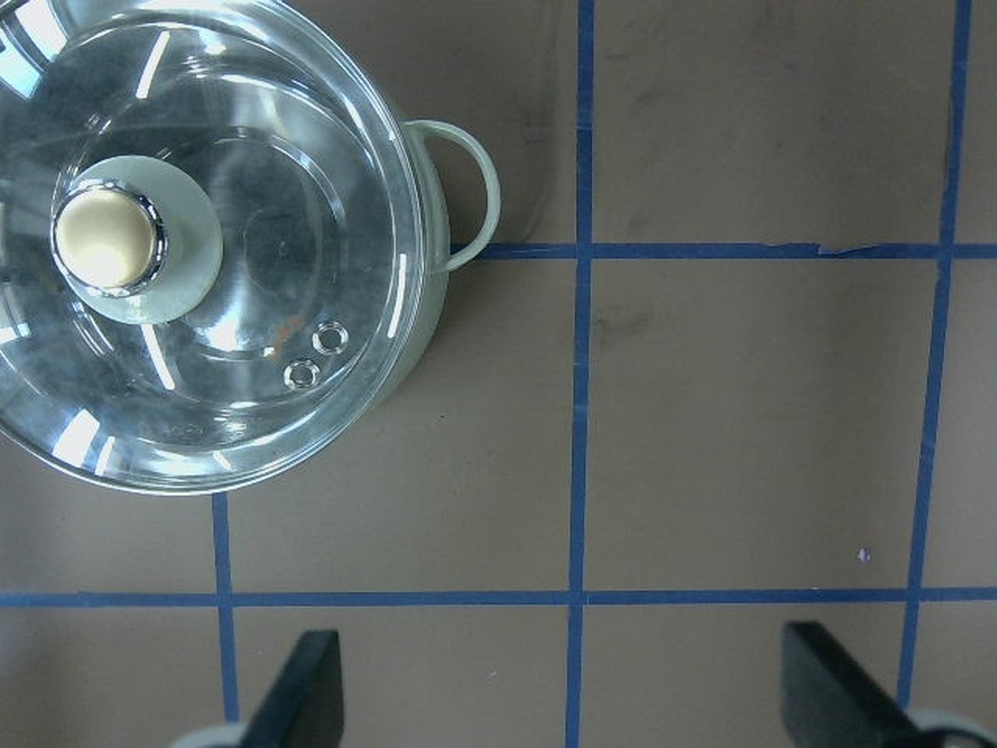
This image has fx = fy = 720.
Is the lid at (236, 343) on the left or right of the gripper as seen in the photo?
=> left
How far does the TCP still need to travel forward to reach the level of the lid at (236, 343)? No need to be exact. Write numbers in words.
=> two hundred twelve millimetres
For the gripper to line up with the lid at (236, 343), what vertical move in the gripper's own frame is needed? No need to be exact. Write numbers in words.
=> fifty-five millimetres up
